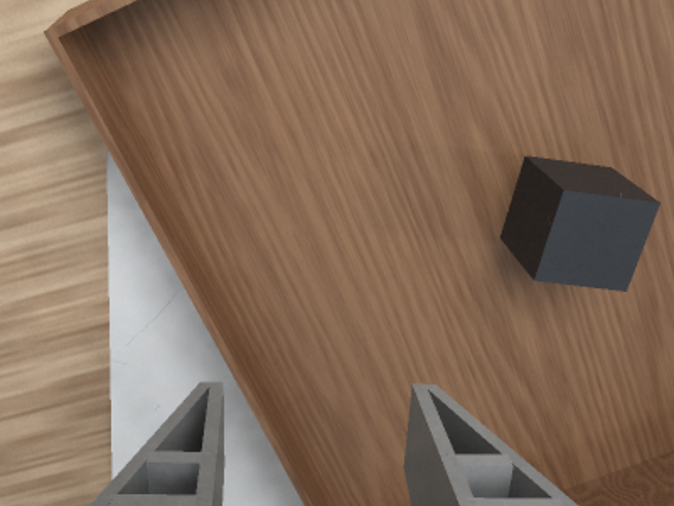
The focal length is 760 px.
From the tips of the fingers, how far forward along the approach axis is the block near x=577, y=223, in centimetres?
Estimated 10.7 cm.

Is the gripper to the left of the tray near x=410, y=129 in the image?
yes

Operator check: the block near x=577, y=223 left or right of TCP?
That's right.

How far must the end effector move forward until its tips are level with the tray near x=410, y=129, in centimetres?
About 13.5 cm.

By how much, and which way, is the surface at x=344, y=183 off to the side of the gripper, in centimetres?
Around 1.9 cm right.

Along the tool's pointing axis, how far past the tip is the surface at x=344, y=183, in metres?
The surface at x=344, y=183 is 0.134 m ahead.

